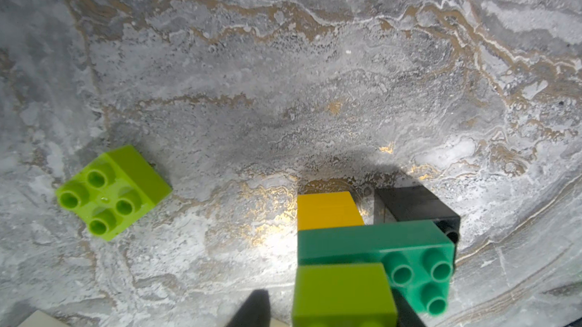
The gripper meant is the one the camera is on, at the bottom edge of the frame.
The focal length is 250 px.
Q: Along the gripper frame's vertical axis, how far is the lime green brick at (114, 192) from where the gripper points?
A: Up 0.026 m.
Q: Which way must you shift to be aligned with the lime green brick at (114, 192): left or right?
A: Left.
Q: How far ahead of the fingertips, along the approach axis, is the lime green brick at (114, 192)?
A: 0.038 m.
